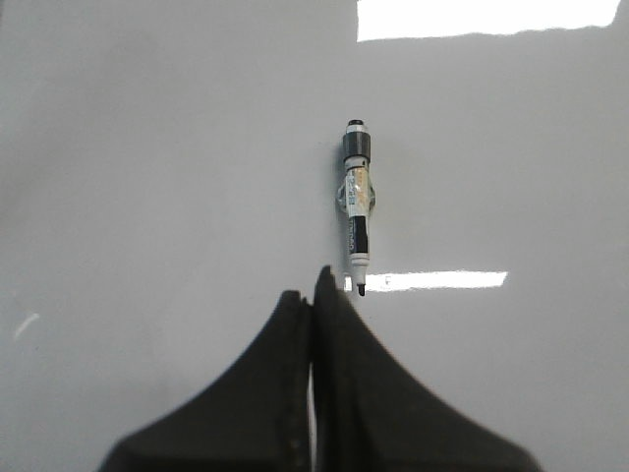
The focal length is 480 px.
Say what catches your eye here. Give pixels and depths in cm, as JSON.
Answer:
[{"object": "pen", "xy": [357, 206], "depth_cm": 35.2}]

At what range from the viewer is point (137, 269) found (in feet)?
1.21

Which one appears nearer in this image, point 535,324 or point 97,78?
point 535,324

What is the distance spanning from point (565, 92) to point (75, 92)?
15.61 inches

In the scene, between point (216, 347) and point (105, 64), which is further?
point (105, 64)

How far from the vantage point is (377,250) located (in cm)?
37.3

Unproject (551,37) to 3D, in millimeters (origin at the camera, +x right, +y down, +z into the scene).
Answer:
(196, -146, 402)

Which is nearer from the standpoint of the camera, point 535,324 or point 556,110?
point 535,324

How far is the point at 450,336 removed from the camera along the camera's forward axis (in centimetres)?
36.2

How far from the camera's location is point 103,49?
15.73 inches

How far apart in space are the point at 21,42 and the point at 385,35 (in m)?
0.30

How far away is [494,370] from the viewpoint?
0.36m

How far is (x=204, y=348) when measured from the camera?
361mm

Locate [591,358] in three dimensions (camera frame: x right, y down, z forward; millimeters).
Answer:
(204, 107, 359)

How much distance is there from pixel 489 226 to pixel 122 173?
0.954 feet

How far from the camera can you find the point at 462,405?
0.35 metres

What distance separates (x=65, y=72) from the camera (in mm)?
396

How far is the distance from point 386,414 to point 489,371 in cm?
32.5
